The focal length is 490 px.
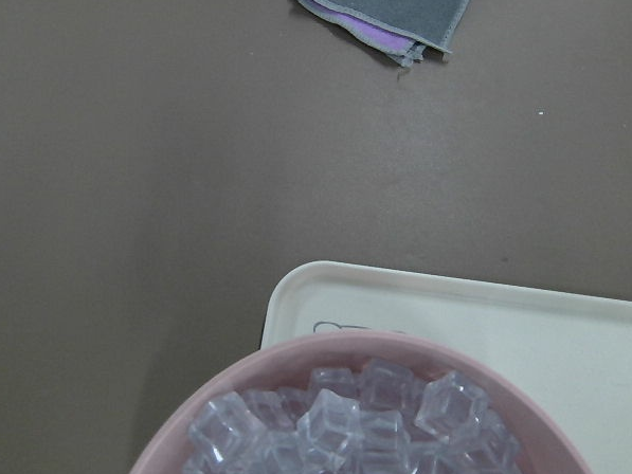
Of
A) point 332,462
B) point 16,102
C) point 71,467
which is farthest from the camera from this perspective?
point 16,102

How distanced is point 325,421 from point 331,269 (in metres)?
0.120

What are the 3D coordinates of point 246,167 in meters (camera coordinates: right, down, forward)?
(-0.050, -0.050, 0.350)

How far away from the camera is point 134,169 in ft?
1.141

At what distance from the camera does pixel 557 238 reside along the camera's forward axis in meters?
0.334

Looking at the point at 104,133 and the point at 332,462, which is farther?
the point at 104,133

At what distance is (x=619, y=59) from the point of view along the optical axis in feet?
1.270

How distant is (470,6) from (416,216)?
197 mm

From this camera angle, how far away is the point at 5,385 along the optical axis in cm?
29.7

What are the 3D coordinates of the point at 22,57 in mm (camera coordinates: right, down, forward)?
(-230, -141, 379)

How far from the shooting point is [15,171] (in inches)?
13.60

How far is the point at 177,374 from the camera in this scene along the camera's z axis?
300 mm

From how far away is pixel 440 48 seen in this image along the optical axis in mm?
379

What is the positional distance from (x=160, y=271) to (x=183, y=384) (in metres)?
0.075

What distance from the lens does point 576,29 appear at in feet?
1.302

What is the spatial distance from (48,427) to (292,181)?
0.216m

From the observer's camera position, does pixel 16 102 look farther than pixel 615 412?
Yes

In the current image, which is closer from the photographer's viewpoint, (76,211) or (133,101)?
(76,211)

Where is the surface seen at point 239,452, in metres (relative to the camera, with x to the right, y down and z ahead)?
(-0.032, 0.090, 0.206)

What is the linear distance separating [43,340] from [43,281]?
0.038 meters

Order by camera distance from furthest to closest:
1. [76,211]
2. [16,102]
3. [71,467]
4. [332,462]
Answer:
1. [16,102]
2. [76,211]
3. [71,467]
4. [332,462]

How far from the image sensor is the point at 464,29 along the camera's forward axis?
39.6cm

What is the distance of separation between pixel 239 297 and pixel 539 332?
0.191 meters
